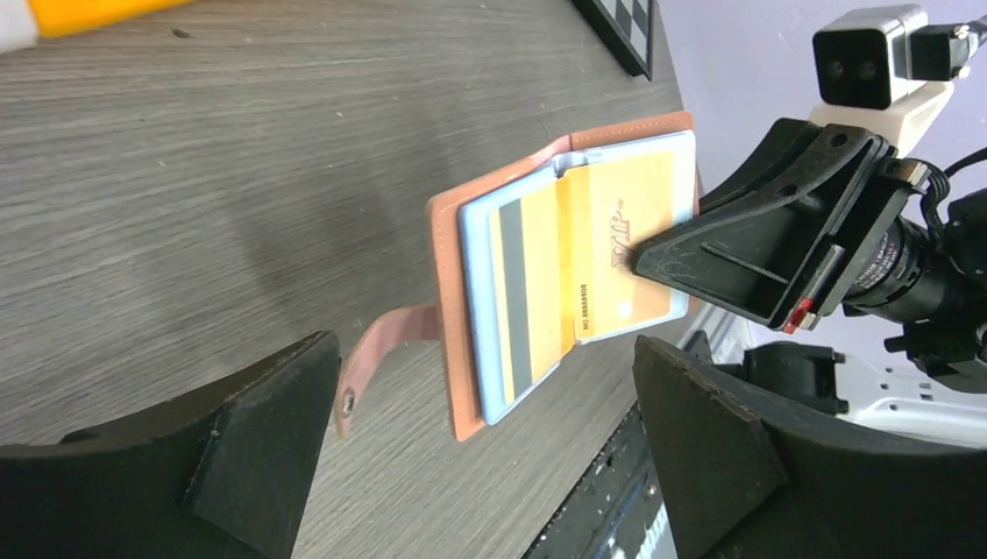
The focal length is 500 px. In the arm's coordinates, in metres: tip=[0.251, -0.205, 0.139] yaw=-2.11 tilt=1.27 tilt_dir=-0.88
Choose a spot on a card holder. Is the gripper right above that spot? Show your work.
Card holder: at (426, 323)
Where the gripper would land: (384, 354)
Error right in the picture ≈ 0.016 m
Error up in the picture ≈ 0.013 m
Picture right, in the arm's axes = (cos(yaw), sin(yaw)) = (cos(-2.11), sin(-2.11)) = (-0.513, -0.858)
Picture up, in the arm's axes = (-sin(yaw), cos(yaw)) = (0.858, -0.513)
Move = error right · picture right + error up · picture up = 0.016 · (-0.513, -0.858) + 0.013 · (0.858, -0.513) = (0.003, -0.020) m
Target = tip + move = (0.251, -0.205) + (0.003, -0.020) = (0.254, -0.225) m
Distance to move = √(0.003² + (-0.020)²) = 0.02022 m
Lined up (within 0.02 m)? 0.02022 ≥ 0.02, so no
